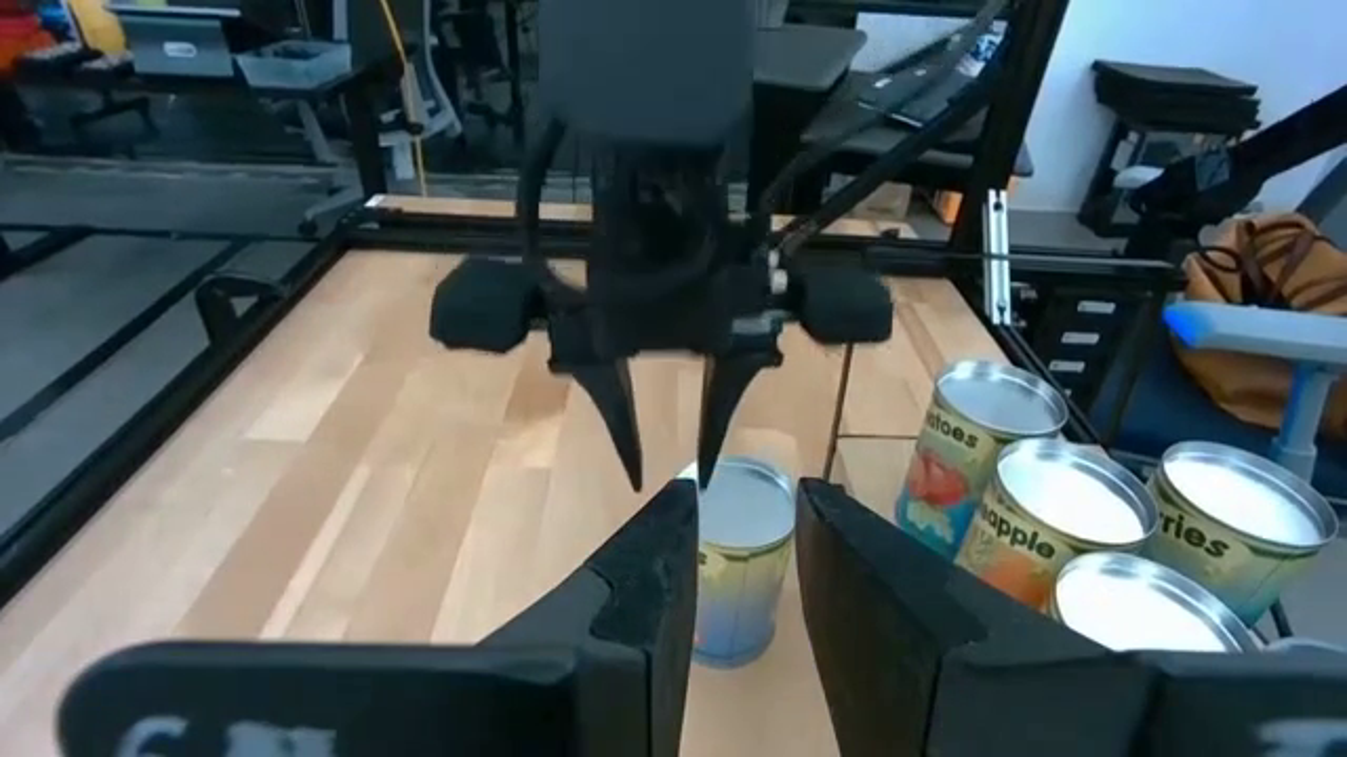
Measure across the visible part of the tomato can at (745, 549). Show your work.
True size ≈ 11.4 cm
Opposite edges: (740, 666), (749, 460)
Size in pixels = √((749 - 740)² + (666 - 460)²) = 206 px
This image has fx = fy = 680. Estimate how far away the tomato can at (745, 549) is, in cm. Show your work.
Distance = focal length · true size / size in pixels = 680 · 11.4 / 206 = 37.6 cm
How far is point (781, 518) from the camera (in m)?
0.342
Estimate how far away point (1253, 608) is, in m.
0.308
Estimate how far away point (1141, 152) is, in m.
3.011
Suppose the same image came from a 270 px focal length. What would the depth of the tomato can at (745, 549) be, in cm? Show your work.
Distance = focal length · true size / size in pixels = 270 · 11.4 / 206 = 14.9 cm
